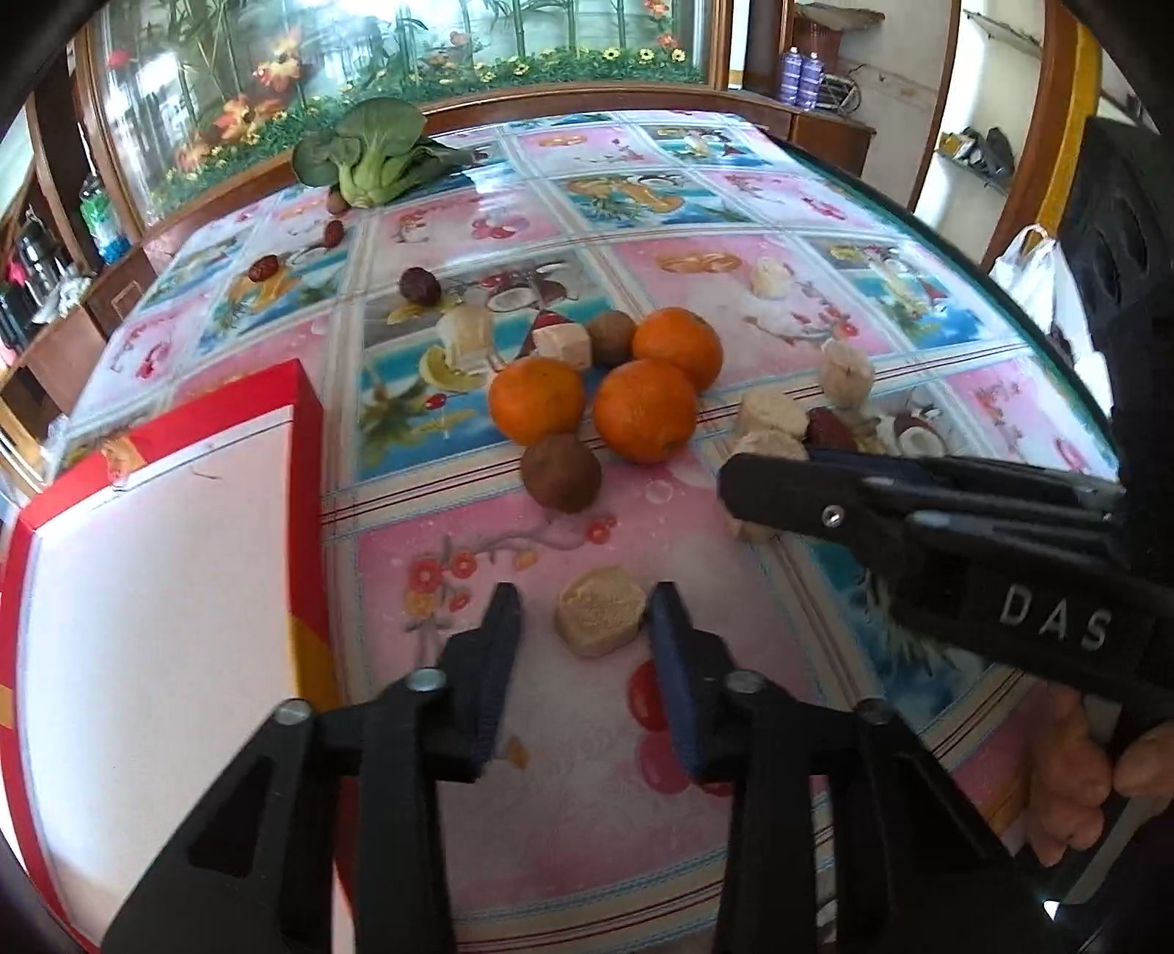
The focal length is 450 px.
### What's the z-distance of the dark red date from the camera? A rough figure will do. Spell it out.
Fifteen centimetres

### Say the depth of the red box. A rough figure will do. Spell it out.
Fifteen centimetres

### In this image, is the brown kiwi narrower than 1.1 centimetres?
No

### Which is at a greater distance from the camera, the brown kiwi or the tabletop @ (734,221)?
The tabletop

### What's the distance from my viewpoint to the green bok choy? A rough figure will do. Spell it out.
Twenty-eight centimetres

